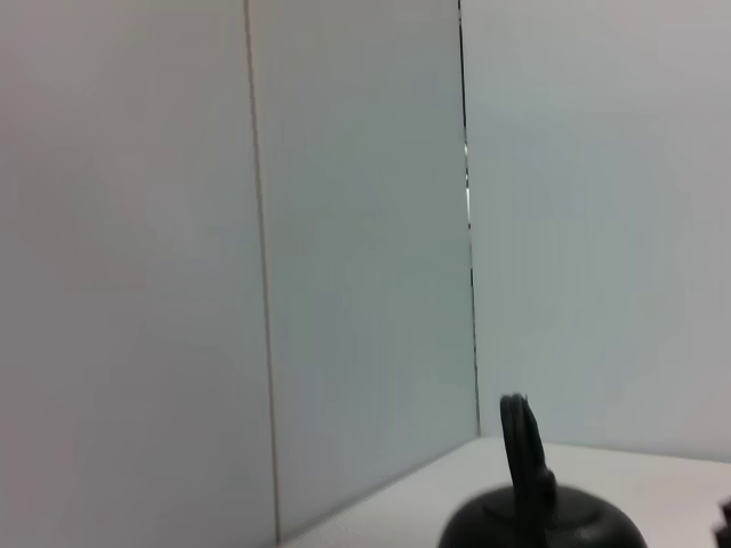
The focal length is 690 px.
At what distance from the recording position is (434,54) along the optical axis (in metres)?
0.858

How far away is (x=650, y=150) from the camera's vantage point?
801mm

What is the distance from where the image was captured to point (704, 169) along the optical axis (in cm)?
77.3

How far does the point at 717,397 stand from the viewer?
2.583 feet

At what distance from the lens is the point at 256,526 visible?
59.3cm

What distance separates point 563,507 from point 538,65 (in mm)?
606

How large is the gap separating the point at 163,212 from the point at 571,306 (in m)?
0.545

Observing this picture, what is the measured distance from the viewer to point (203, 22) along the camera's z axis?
0.552 meters

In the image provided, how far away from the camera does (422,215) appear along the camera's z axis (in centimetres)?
82.5

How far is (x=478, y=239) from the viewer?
93.1cm

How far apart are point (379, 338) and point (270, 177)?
0.229 metres

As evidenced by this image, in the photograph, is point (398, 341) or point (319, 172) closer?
point (319, 172)

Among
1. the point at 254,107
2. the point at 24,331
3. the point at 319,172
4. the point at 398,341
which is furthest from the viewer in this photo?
the point at 398,341

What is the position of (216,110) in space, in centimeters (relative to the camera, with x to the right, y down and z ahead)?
(-11.3, -13.4, 56.1)

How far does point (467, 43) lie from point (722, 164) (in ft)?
1.140

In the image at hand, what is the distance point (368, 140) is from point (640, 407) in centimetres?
45.1

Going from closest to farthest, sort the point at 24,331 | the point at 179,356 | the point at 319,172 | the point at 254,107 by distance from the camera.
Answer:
the point at 24,331, the point at 179,356, the point at 254,107, the point at 319,172

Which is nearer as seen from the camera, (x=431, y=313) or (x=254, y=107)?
(x=254, y=107)

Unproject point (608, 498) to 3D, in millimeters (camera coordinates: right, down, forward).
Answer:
(244, 216, 685)

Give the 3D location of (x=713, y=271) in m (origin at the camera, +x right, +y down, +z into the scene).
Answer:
(0.393, -0.006, 0.778)

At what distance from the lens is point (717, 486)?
70.1 cm

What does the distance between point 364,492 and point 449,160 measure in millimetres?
421

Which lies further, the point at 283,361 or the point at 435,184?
the point at 435,184
